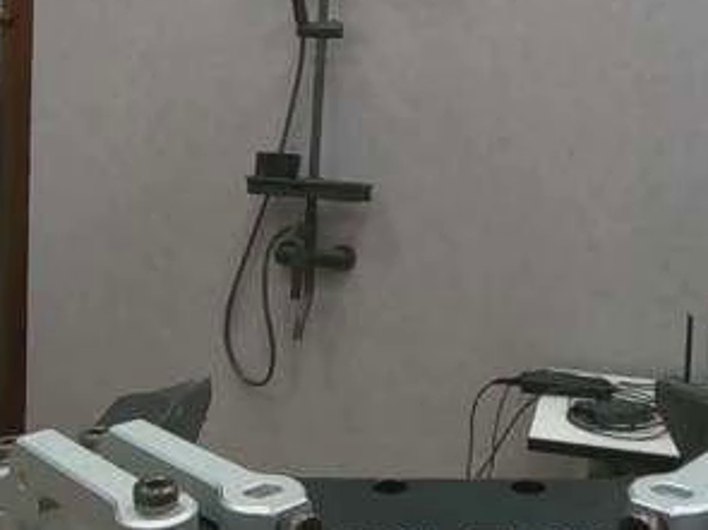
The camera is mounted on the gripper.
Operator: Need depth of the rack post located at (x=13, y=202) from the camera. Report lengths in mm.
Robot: 1433 mm.
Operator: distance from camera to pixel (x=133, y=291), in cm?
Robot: 223.7 cm.
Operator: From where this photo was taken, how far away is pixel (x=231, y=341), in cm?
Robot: 219.4 cm.
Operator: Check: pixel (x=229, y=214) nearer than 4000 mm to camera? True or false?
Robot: True.
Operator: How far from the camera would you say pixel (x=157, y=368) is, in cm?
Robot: 225.5 cm.
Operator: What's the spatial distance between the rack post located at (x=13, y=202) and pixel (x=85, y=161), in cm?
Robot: 80.5 cm.
